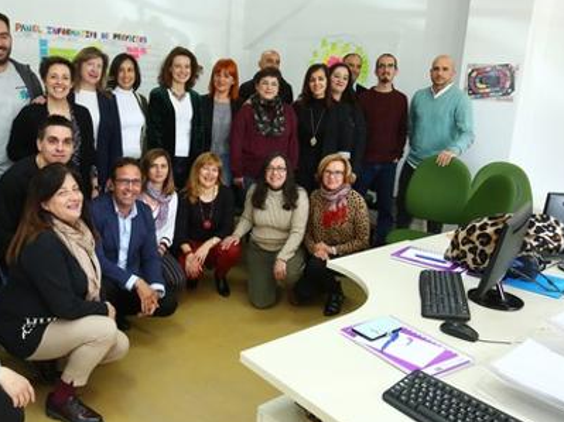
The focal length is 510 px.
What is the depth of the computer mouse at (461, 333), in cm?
158.7
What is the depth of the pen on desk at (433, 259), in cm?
229.1
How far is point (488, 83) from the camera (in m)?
3.90
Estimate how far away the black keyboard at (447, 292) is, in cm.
182.0
